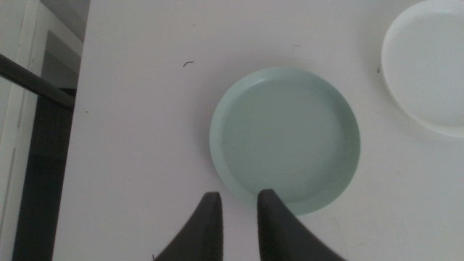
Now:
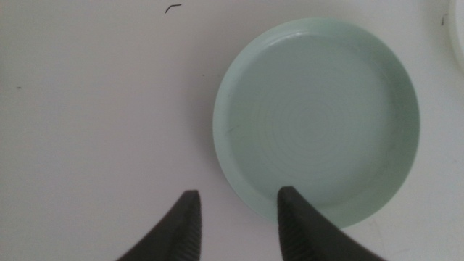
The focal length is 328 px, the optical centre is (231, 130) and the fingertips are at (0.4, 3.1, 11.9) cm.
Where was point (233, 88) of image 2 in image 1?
[225, 113]
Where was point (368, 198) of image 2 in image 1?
[325, 195]
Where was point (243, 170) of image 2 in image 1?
[232, 171]
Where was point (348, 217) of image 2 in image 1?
[309, 208]
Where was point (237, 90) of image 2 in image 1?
[228, 116]
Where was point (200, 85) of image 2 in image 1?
[203, 112]
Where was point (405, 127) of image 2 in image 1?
[351, 144]
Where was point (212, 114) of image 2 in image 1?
[211, 132]
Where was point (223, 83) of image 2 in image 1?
[217, 109]
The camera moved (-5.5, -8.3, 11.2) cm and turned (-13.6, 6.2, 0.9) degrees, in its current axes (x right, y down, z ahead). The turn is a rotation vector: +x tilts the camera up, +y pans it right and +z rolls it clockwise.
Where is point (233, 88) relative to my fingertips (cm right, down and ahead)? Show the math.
Match in image 1: (225, 113)
Lens distortion: small
Without the rotation = (225, 113) rotated by (13.6, -6.2, -0.9) degrees = (187, 32)
Shift in y = 32 - 88 = -56 px
Pixels from centre = 32 - 130 = -98 px
Depth = (focal length * move down - pixels from centre * move ahead) / shift = (328 * (-8.3) - (-98) * 11.2) / (-56) = (-2722.4 - (-1097.6)) / (-56) = -1624.8 / (-56) = 29.0 cm
Right of the camera = (x - centre x) * depth / focal length = (233 - 231) * 29.0 / 328 = 0.2 cm
Down from the camera = (y - centre y) * depth / focal length = (88 - 130) * 29.0 / 328 = -3.7 cm
Offset = (right, down, depth) - fingertips = (0.2, -3.7, 29.0) - (0.4, 3.1, 11.9) = (-0.2, -6.8, 17.1) cm
If I closed now, would that point be between the fingertips? no
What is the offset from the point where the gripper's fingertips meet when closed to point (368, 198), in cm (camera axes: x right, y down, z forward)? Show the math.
Match in image 1: (325, 195)
Lens distortion: small
Without the rotation = (325, 195) rotated by (13.6, -6.2, -0.9) degrees = (287, 114)
Shift in y = 114 - 198 = -84 px
Pixels from centre = 114 - 130 = -16 px
Depth = (focal length * move down - pixels from centre * move ahead) / shift = (328 * (-8.3) - (-16) * 11.2) / (-84) = (-2722.4 - (-179.2)) / (-84) = -2543.2 / (-84) = 30.3 cm
Right of the camera = (x - centre x) * depth / focal length = (368 - 231) * 30.3 / 328 = 12.7 cm
Down from the camera = (y - centre y) * depth / focal length = (198 - 130) * 30.3 / 328 = 6.3 cm
Offset = (right, down, depth) - fingertips = (12.7, 6.3, 30.3) - (0.4, 3.1, 11.9) = (12.3, 3.2, 18.4) cm
If I closed now, would that point be between the fingertips? no
